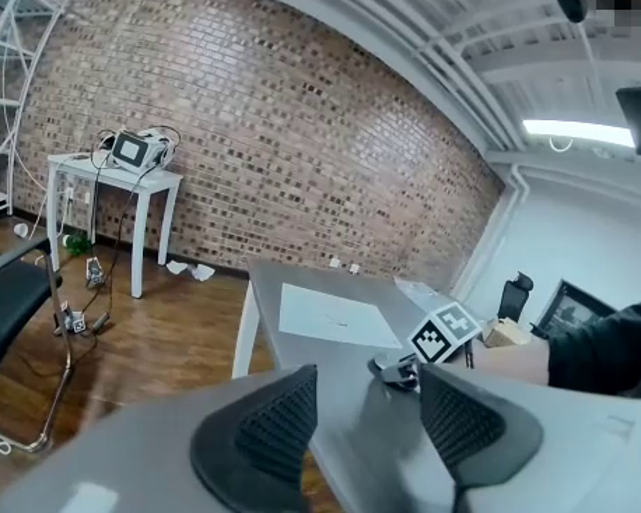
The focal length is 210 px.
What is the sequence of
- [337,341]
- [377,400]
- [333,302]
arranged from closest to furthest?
[377,400] → [337,341] → [333,302]

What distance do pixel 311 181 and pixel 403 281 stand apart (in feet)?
4.12

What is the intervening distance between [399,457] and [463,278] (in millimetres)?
3254

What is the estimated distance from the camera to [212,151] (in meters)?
1.56

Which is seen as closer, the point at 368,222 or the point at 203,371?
the point at 203,371

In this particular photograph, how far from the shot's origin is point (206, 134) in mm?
1493

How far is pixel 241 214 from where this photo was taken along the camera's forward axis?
1816mm

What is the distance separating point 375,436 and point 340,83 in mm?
2200

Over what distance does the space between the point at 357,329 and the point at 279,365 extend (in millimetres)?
243

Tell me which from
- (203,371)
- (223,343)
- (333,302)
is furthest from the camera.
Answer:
(223,343)

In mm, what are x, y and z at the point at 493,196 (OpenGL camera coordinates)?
(2599, 984, -2496)

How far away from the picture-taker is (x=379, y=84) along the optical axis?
5.268 feet

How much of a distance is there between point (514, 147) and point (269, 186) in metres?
2.92

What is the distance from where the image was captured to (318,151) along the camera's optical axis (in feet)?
5.77

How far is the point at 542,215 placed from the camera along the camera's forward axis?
6.058 ft

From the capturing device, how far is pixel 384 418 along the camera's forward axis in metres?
0.28

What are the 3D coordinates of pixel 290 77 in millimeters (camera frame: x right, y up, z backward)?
(-307, 1437, -1451)

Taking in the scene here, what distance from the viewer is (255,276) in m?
0.60

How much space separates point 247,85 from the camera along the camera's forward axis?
4.624ft

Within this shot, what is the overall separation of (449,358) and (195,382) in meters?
1.17

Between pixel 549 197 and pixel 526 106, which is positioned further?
pixel 549 197

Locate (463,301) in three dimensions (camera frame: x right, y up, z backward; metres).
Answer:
(2.074, -0.660, -2.572)

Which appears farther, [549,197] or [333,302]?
[549,197]
